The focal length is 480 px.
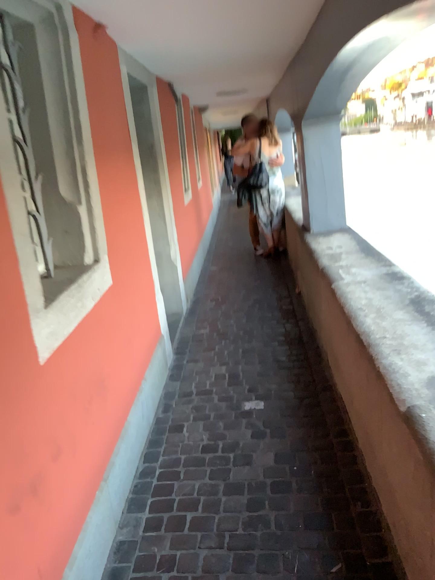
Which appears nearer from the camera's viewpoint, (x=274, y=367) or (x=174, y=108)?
(x=274, y=367)

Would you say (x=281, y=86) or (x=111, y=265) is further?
(x=281, y=86)

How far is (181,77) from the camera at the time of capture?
390 cm

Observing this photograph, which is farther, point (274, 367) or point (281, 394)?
point (274, 367)

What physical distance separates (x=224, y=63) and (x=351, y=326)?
2.28 meters

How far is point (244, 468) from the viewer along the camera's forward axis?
6.93ft

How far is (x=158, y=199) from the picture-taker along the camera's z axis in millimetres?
3875

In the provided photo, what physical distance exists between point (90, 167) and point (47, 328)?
79 cm

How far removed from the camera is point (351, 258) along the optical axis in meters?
2.95

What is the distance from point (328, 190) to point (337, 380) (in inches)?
71.8

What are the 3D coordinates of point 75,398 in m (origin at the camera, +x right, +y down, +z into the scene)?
(-0.48, 0.39, 1.65)

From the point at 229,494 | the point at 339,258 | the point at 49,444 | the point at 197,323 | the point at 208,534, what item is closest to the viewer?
the point at 49,444

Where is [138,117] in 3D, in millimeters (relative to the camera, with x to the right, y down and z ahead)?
(-552, -1169, 3416)

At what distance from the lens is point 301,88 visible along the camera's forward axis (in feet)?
11.0

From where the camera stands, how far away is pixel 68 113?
6.21 feet

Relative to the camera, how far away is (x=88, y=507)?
1.63m

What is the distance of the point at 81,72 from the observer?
1.98 m

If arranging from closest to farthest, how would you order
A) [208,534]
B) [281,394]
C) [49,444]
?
[49,444]
[208,534]
[281,394]

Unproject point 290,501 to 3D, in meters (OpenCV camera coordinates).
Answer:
(0.29, 0.85, 1.89)

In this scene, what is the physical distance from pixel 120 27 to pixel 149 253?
50.2 inches

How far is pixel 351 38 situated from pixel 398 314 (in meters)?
1.11

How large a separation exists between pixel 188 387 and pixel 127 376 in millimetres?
666

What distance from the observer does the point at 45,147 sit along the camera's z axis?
1.91m
